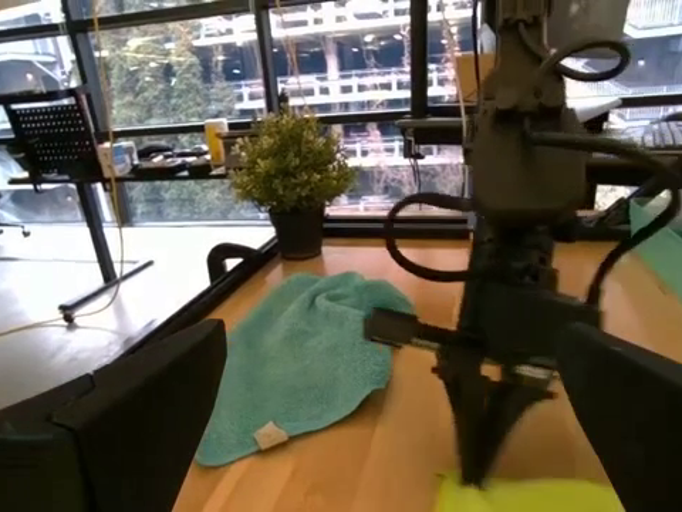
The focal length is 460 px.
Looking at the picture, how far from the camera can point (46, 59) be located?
3584mm

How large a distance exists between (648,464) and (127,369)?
9.1 centimetres

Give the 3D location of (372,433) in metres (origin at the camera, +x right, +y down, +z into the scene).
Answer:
(0.024, 0.133, 0.343)

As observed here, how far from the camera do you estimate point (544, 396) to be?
29.4cm

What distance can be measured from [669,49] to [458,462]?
11.617 feet

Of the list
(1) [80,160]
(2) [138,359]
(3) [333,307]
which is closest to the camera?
(2) [138,359]

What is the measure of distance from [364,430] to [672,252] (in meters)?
0.428

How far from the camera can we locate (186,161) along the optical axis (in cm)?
223.4

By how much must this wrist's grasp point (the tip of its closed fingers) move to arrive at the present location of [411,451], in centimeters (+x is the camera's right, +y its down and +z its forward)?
(3.7, 11.8, 21.3)

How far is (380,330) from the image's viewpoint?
0.304 metres

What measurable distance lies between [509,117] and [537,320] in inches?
4.89

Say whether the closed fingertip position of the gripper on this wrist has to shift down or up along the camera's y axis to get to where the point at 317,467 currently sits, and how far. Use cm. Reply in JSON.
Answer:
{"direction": "down", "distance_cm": 12.6}

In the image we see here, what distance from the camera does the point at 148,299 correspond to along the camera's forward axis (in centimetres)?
282.7

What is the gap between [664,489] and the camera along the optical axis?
0.239ft

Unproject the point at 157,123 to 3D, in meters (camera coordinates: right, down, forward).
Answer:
(-1.419, -1.022, 3.578)

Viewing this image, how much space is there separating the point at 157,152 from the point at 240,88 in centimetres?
117.8

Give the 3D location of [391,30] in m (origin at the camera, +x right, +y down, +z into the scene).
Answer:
(0.333, -1.489, 3.040)

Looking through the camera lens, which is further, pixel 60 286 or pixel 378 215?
pixel 60 286

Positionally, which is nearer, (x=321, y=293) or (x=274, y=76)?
(x=321, y=293)

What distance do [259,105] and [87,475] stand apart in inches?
141.52

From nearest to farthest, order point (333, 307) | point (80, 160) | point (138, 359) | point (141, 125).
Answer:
point (138, 359) < point (333, 307) < point (80, 160) < point (141, 125)

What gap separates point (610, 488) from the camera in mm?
275

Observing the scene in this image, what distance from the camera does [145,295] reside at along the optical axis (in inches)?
114.22

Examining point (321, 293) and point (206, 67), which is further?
point (206, 67)

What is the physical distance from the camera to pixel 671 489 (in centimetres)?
7.2

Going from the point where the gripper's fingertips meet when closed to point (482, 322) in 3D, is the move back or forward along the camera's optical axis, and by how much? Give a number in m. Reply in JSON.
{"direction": "forward", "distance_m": 0.191}

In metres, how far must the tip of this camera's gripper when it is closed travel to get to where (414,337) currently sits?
0.203
